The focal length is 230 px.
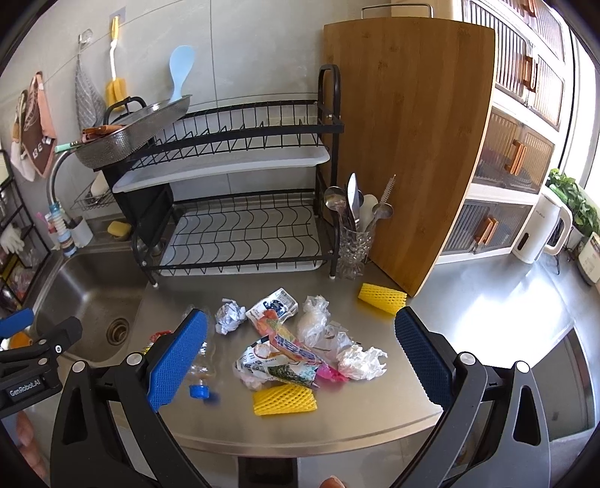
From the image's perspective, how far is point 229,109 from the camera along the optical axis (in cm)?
43.7

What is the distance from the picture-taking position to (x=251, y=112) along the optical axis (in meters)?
0.462

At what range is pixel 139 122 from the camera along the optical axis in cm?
22.3

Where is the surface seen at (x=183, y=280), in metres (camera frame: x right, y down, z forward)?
(-0.261, 0.076, 0.471)

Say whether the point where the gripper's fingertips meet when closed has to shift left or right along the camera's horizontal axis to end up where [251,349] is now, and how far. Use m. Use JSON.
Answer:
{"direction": "left", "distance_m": 0.069}

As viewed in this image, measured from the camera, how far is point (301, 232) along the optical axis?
0.526 meters

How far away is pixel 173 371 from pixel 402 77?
0.409 m

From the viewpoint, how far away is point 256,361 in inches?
11.44

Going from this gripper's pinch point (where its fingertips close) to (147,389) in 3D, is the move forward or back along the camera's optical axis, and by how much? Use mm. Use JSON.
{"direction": "back", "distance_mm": 73}

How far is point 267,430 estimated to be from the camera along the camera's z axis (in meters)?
0.260

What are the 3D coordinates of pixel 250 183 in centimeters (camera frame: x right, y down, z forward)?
(-13.0, -17.0, 58.6)

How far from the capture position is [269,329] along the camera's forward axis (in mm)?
349

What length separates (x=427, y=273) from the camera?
37.2 cm

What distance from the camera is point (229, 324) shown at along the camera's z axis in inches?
14.58

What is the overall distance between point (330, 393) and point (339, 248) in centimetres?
25.7

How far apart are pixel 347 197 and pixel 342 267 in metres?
0.188

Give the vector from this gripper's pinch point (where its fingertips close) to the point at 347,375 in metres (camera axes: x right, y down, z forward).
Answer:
(0.071, 0.159, 0.178)

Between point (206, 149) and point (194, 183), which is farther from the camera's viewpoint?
point (194, 183)

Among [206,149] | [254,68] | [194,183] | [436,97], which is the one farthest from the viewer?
[194,183]

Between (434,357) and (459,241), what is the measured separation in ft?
1.680

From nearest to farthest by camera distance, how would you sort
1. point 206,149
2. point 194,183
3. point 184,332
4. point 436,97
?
1. point 184,332
2. point 436,97
3. point 206,149
4. point 194,183

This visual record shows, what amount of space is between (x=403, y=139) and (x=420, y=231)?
0.512 feet

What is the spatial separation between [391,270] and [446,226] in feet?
0.578

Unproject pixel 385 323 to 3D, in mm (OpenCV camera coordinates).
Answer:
(161, 143, 394)

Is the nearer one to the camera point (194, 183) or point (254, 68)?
point (254, 68)

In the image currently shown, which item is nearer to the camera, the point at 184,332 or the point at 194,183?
the point at 184,332

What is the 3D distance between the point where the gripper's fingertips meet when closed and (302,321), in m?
0.257
